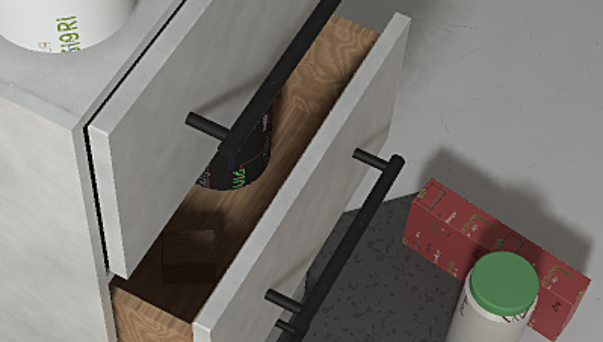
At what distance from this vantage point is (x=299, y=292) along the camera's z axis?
4.062 ft

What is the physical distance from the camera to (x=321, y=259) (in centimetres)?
130.1

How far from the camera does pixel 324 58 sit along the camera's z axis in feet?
3.060

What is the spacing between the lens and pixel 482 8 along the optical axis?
4.958 feet

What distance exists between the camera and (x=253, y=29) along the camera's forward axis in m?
0.741

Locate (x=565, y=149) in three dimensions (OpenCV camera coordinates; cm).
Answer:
(29.8, -2.5, 140.0)

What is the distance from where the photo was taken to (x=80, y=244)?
68.7 centimetres

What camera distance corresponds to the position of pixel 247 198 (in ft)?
3.110

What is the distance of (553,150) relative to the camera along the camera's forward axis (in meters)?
1.398

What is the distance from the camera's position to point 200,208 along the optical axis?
0.941 metres
